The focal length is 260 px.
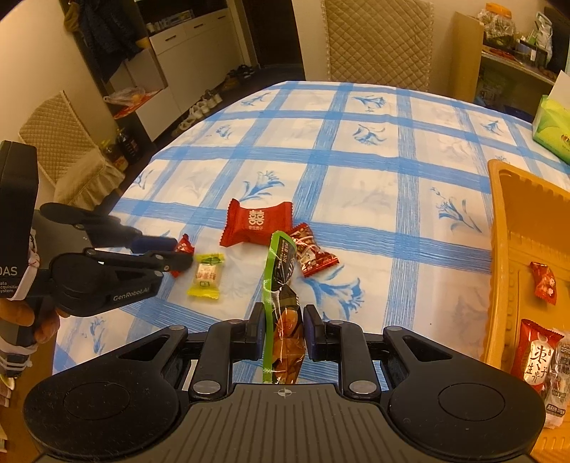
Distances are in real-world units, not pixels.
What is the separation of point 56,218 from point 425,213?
0.350 meters

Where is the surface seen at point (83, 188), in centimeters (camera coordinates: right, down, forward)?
(-119.4, -34.2, 122.5)

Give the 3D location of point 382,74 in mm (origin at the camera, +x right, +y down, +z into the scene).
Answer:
(393, -691, 860)

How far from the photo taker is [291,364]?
0.401 ft

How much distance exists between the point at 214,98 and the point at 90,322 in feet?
8.063

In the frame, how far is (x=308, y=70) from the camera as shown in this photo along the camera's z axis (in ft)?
3.808

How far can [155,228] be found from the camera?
308mm

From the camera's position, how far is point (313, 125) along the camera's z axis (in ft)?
1.227

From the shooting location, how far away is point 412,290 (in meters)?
0.209

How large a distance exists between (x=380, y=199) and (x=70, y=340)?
1.328ft

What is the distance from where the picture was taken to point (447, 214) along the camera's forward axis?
0.245 meters

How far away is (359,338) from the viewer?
82 mm

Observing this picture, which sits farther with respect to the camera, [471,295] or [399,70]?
[399,70]

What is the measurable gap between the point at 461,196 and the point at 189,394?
1.038ft

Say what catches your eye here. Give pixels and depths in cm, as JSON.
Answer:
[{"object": "large red candy", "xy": [255, 222], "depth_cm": 24.6}, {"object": "green-edged snack packet", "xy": [285, 320], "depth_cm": 13.0}, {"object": "dark red wrapped candy", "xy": [311, 255], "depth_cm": 22.8}, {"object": "orange tray", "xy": [502, 249], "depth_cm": 14.3}]

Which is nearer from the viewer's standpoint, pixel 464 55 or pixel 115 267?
pixel 115 267

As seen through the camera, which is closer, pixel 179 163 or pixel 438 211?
pixel 438 211

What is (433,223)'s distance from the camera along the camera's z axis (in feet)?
0.793
